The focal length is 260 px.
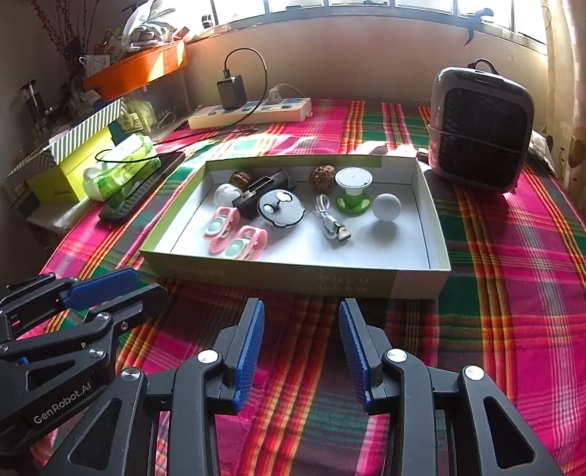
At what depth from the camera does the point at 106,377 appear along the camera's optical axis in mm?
77

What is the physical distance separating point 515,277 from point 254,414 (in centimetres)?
23.1

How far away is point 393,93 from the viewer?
483 millimetres

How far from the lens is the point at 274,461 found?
0.369 ft

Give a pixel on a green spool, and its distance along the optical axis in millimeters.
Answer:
(353, 192), 236 millimeters

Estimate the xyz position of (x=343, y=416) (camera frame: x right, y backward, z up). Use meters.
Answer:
(0.029, -0.129, -0.106)

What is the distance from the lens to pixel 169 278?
0.726 ft

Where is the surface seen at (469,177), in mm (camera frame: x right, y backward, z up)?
(193, -237, 66)

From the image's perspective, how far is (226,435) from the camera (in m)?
0.127

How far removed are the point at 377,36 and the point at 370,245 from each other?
47.7 cm

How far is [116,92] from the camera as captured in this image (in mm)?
436

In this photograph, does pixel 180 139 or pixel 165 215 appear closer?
pixel 165 215

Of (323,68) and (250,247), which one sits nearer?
(250,247)

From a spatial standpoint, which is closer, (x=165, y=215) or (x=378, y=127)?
(x=165, y=215)

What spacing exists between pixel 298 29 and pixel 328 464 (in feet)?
2.218

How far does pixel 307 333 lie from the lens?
0.172m

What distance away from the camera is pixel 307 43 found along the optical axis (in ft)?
1.527

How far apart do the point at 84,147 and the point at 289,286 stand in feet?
1.601
